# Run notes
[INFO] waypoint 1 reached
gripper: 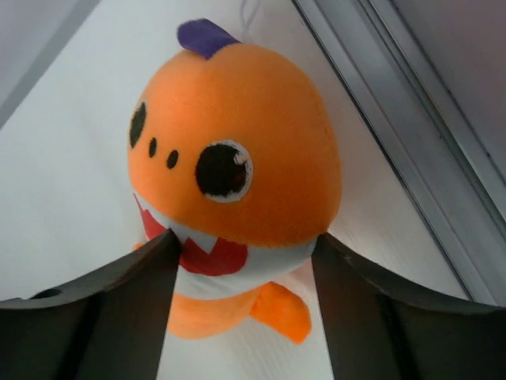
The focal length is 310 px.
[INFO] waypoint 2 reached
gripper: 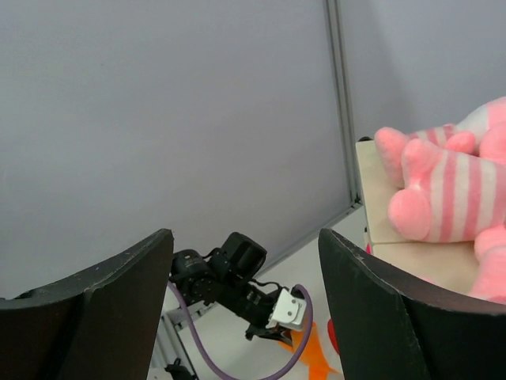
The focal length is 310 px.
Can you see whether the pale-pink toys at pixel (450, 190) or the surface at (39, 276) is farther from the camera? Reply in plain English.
Farther: the surface at (39, 276)
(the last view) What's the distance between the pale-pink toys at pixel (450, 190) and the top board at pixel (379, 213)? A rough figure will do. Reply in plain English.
They're about 3 in apart.
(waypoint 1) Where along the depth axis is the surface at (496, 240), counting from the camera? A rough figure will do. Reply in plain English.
I'd estimate 7 in.
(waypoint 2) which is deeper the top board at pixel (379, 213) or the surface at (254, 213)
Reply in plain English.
The surface at (254, 213) is further.
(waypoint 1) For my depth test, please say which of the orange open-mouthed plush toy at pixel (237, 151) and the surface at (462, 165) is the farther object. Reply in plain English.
I'd go with the surface at (462, 165).
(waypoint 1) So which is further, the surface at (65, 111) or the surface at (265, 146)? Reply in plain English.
That's the surface at (65, 111).
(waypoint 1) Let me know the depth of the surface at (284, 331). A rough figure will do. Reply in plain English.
Approximately 7 in.
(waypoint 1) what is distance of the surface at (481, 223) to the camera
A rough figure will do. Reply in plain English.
Somewhere near 7 in.
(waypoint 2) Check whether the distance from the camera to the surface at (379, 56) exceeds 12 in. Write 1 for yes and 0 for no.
1
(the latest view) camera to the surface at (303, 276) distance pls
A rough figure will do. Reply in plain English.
I'd estimate 34 in.
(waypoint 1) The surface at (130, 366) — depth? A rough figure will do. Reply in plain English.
I'd say 3 in.
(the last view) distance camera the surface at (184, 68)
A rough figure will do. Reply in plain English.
Around 26 in.
